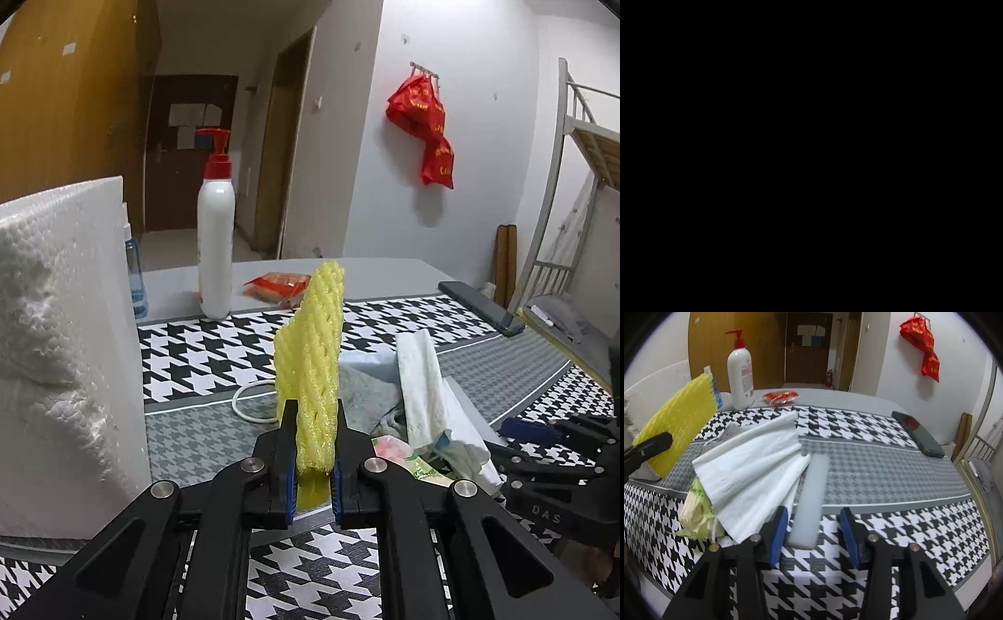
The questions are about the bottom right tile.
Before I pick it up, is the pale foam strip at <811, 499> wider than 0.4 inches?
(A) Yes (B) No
A
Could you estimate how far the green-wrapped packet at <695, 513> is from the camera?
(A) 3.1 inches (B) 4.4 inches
A
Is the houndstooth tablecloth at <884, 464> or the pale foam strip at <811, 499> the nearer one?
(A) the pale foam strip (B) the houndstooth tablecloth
A
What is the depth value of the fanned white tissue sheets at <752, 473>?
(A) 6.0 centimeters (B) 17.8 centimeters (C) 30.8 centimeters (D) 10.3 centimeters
D
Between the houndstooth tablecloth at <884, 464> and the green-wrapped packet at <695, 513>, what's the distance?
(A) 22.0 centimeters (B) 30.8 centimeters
A
